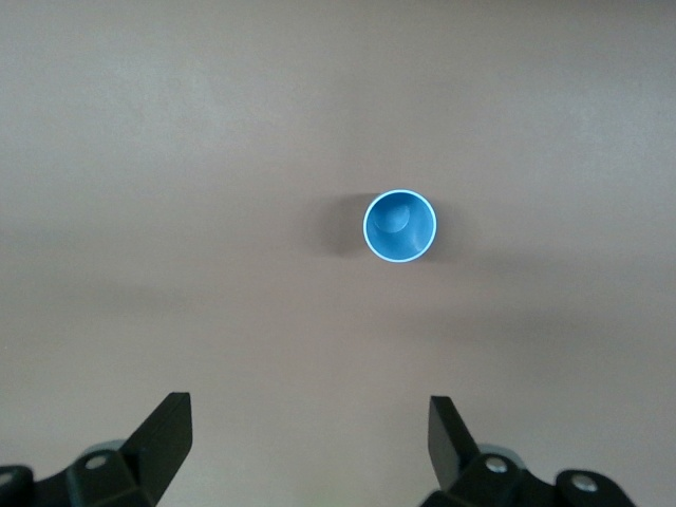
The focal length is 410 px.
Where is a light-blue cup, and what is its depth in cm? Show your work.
Pixel: (399, 219)
Edges: (363, 226), (435, 226)
Size in the image = 435 - 363 = 72 px
True size ≈ 9.0 cm
Distance from the camera = focal length × true size / size in the image = 410 × 9.0 / 72 = 51.2 cm
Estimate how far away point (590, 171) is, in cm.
51.8
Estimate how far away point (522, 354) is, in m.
0.57
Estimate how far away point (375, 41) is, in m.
0.49
